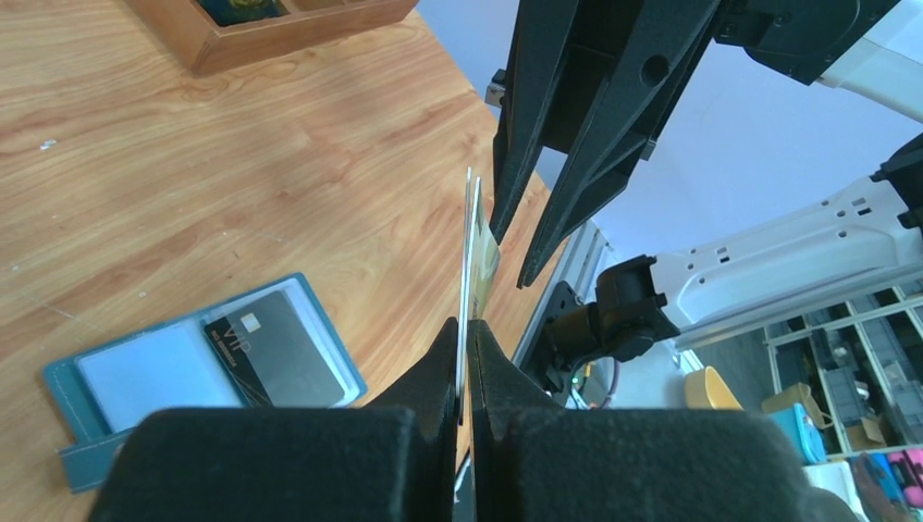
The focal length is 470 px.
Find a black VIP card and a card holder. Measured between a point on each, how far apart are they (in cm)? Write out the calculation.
Black VIP card: pixel (260, 342), depth ≈ 29.9 cm
Card holder: pixel (113, 377), depth ≈ 24.1 cm
Difference in the image plane ≈ 5.2 cm
Depth difference = 29.9 − 24.1 = 5.8 cm
Distance = √(difference in the image plane² + depth difference²) = √(5.2² + 5.8²) = 7.8 cm
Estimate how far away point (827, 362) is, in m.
4.20
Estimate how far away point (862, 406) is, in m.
3.71
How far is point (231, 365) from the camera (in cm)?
28.4
